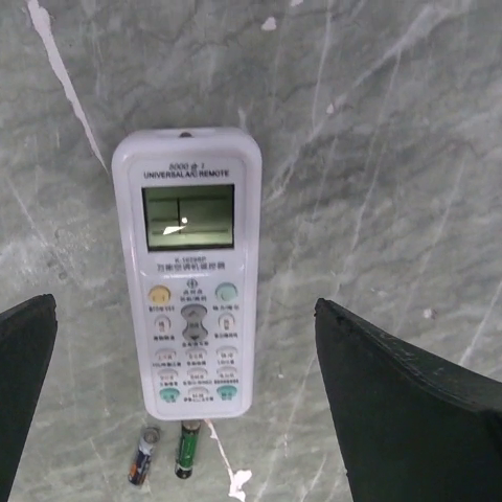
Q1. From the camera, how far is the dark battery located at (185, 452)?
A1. ~23.9 centimetres

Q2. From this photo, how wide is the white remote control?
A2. ~4.8 centimetres

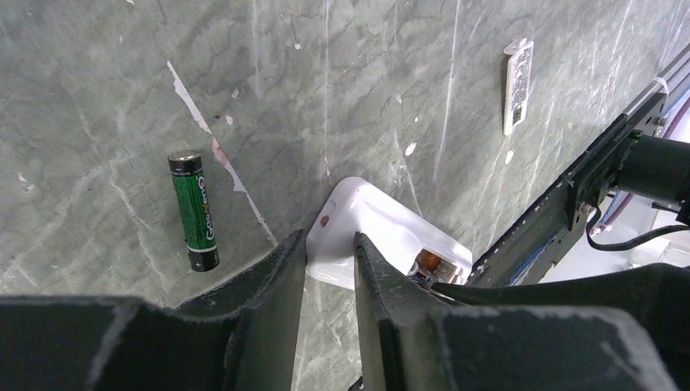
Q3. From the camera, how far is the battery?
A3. ~10.9 centimetres

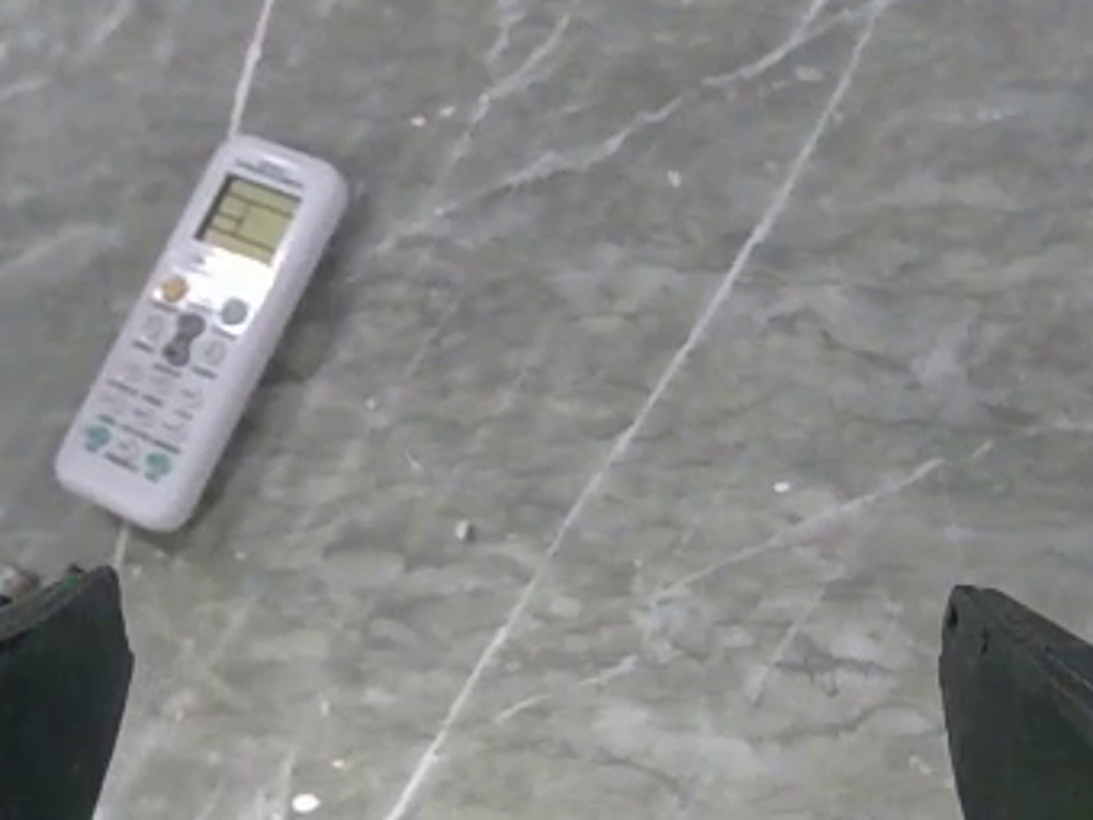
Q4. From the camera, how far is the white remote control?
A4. ~45.4 centimetres

